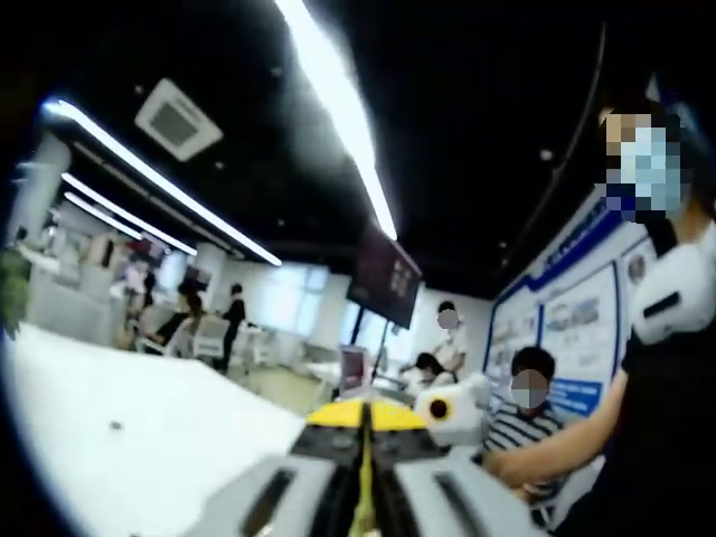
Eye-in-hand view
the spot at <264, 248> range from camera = 4780 mm
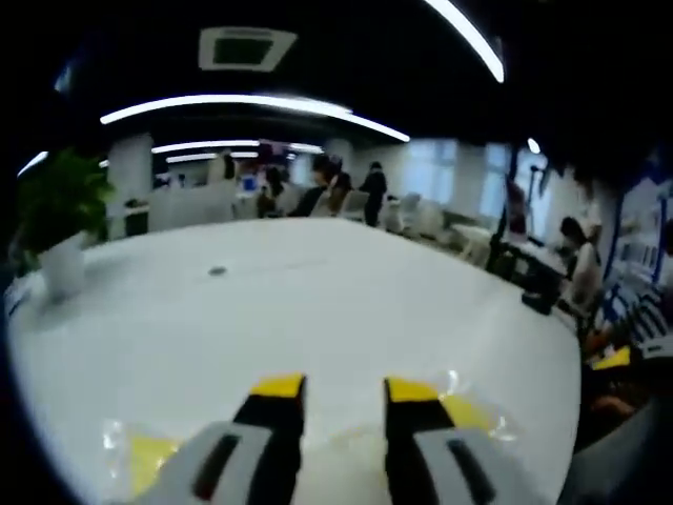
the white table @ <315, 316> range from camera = 302 mm
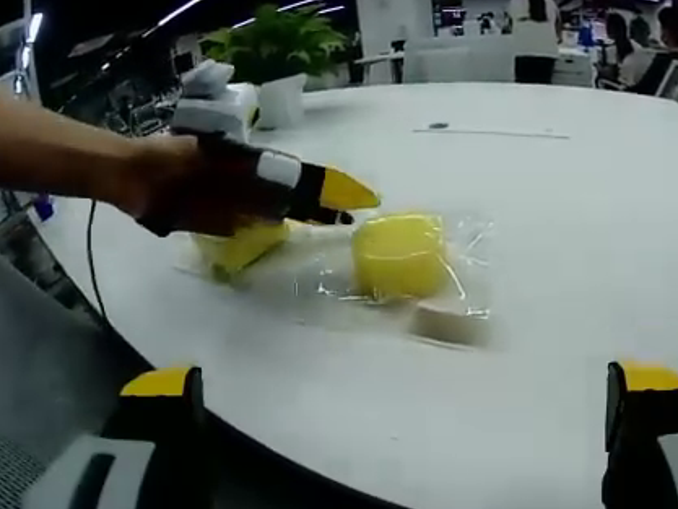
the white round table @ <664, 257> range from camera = 201 mm
